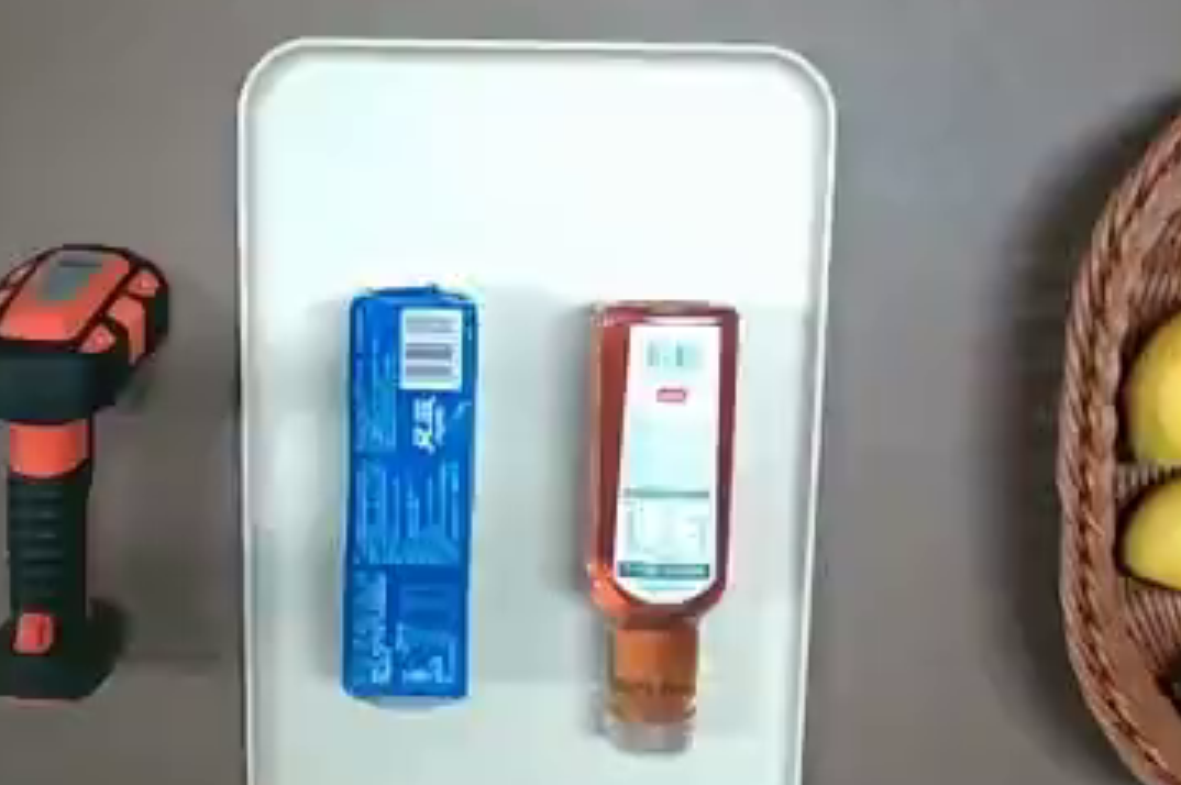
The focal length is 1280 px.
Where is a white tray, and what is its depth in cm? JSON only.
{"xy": [536, 169], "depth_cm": 57.7}
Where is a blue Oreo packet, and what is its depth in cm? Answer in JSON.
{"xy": [404, 493], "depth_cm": 54.3}
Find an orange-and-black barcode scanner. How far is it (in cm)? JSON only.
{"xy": [51, 460], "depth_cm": 51.7}
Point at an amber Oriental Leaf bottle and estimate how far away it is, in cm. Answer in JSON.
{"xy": [661, 509], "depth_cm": 53.8}
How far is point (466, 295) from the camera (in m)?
0.586
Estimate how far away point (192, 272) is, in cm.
58.6
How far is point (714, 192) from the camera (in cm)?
57.7
